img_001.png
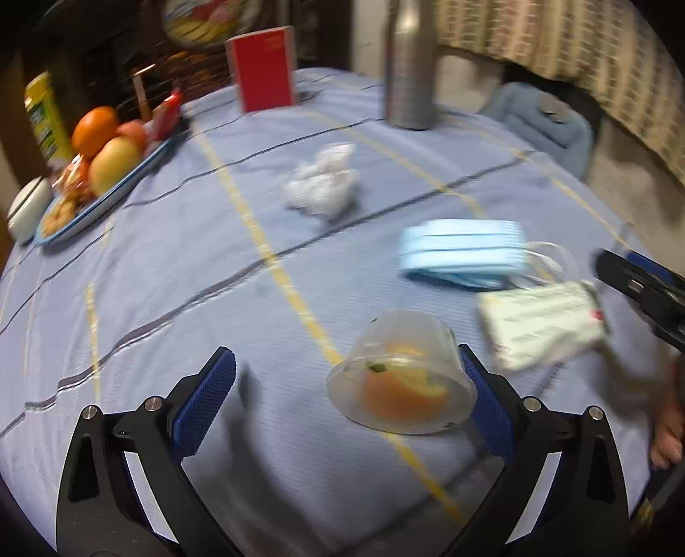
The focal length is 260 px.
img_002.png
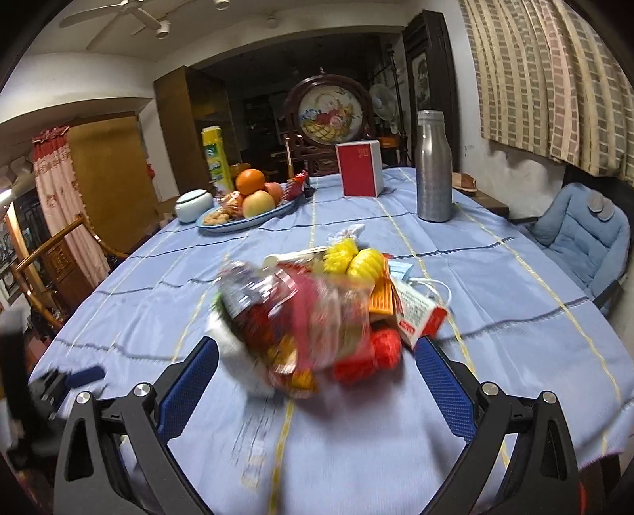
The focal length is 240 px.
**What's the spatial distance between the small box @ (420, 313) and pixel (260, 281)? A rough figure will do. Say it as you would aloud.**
Thirteen centimetres.

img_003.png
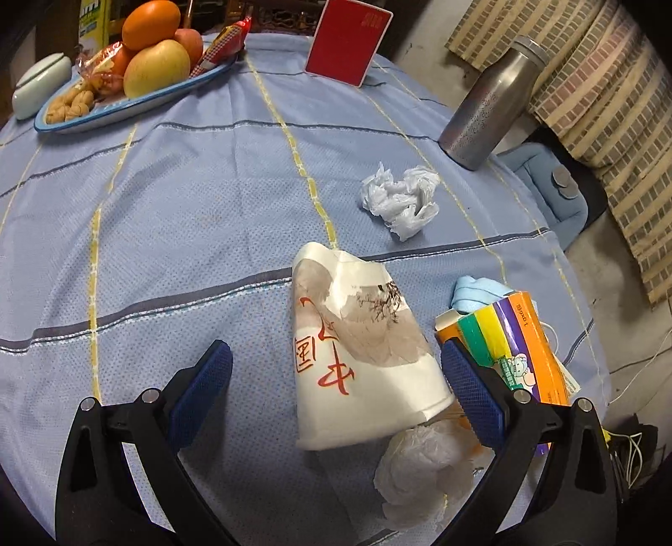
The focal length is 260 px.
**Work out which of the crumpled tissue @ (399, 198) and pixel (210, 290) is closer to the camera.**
Pixel (210, 290).

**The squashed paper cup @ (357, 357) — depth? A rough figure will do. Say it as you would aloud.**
Ten centimetres.

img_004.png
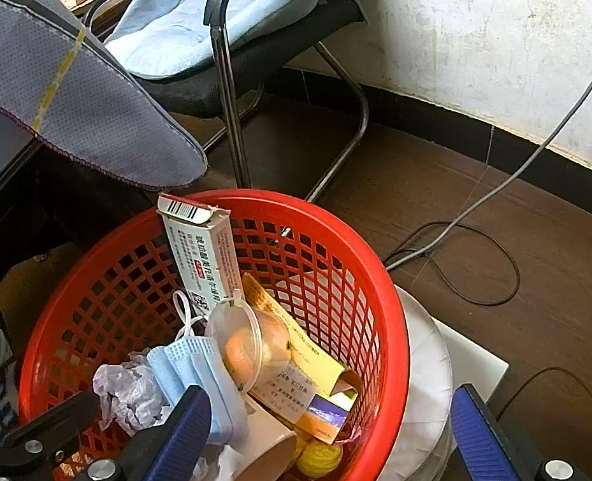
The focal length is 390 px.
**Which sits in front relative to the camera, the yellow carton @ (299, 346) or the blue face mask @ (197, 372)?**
The blue face mask.

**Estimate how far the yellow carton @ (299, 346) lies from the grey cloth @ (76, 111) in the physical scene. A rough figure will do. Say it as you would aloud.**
Nineteen centimetres.

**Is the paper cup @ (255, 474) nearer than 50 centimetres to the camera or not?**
Yes.

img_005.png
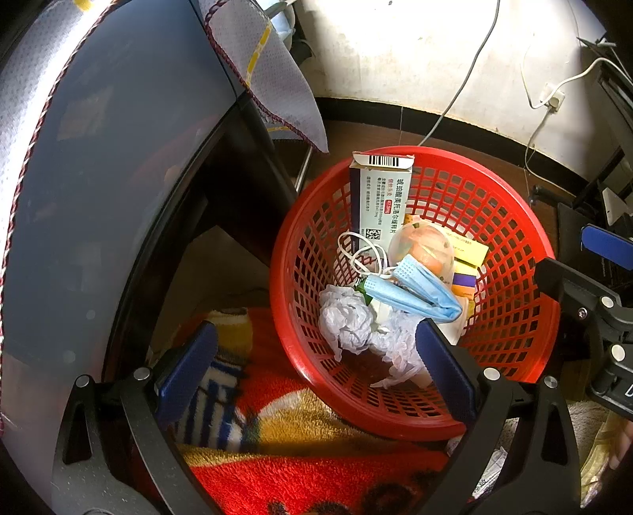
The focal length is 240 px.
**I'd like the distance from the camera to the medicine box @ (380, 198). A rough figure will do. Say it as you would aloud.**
Eighteen centimetres.

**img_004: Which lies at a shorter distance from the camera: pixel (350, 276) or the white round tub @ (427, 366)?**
Pixel (350, 276).

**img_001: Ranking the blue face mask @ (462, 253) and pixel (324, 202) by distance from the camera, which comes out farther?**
Pixel (324, 202).

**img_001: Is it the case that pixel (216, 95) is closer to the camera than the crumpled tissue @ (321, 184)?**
No.

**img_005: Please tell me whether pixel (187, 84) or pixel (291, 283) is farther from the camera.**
Pixel (291, 283).

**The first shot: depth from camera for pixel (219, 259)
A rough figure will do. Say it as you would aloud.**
Seventeen centimetres.

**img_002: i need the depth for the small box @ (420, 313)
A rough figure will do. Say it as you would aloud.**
Twenty centimetres.

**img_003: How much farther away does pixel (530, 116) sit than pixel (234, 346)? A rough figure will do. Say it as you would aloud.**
Sixty centimetres.

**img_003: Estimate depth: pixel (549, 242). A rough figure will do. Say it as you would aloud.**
Twenty-nine centimetres.

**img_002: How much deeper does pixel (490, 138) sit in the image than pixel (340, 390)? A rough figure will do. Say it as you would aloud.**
Eighty-one centimetres.

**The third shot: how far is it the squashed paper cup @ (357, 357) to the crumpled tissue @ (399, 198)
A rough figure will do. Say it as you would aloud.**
Twelve centimetres.

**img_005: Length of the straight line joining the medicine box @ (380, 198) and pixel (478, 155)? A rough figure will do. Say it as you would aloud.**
Ninety-seven centimetres.

